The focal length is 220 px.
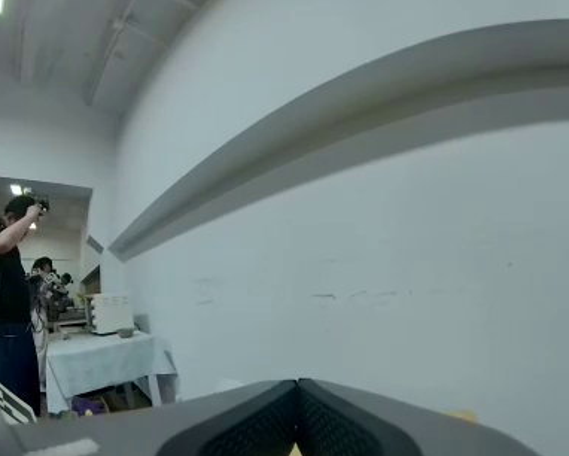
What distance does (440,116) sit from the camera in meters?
0.470

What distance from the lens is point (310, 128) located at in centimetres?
67.5

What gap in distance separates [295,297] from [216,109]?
731 millimetres

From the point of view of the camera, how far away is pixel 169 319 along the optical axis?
1204 millimetres

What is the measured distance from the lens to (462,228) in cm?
40.8

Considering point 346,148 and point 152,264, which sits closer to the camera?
point 346,148

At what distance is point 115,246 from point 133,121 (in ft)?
3.877

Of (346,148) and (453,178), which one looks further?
(346,148)

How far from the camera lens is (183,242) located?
114.7cm

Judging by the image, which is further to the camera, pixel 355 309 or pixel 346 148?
pixel 346 148

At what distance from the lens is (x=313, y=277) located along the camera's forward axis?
0.627m

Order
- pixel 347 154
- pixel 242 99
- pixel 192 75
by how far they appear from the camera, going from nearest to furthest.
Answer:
pixel 347 154
pixel 242 99
pixel 192 75

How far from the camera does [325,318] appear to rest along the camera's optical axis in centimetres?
58.1

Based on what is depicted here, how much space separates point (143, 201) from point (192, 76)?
72.7 cm

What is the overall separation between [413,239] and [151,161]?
4.529 feet

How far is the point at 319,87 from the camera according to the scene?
0.515 meters

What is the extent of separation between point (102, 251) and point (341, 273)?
2.489 m

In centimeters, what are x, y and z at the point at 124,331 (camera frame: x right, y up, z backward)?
(-97.6, -58.0, -110.1)

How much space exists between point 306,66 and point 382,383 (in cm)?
84.3

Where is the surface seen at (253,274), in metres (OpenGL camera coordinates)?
(-0.110, -0.165, -0.782)

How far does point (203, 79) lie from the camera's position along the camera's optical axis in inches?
37.48

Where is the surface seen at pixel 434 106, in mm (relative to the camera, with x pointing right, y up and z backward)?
(366, 321, -481)

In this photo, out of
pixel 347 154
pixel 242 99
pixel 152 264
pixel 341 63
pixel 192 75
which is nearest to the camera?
pixel 341 63
